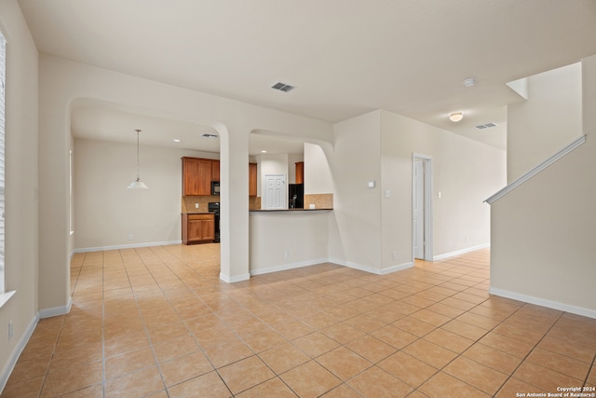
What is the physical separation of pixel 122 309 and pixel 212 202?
5544 millimetres

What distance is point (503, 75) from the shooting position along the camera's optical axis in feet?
10.9

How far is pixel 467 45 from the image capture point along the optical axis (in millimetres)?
2689

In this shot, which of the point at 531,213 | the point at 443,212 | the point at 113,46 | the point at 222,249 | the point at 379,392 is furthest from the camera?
the point at 443,212

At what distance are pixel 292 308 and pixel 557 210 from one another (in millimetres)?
3247

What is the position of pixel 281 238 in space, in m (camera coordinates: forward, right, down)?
(4.94, -0.29, 0.70)

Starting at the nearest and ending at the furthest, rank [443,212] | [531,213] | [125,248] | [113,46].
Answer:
[113,46] → [531,213] → [443,212] → [125,248]

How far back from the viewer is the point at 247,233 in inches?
171

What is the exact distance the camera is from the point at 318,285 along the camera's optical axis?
4.00m

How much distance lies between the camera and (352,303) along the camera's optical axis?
3303mm

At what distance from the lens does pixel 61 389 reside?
181cm

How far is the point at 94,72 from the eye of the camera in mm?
3111

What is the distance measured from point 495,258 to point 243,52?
4018 mm

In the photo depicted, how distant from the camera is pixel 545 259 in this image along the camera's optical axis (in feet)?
10.6

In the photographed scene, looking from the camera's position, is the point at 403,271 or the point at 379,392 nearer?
the point at 379,392

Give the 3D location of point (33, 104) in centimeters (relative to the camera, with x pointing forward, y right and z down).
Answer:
(266, -254, -90)

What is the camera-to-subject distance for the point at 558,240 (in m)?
3.16

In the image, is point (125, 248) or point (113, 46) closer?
point (113, 46)

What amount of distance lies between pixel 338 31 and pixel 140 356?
3.21m

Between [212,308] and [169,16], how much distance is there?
2.91 m

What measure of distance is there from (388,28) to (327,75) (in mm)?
1017

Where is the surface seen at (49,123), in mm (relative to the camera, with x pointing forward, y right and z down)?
(2898, -2605, -792)
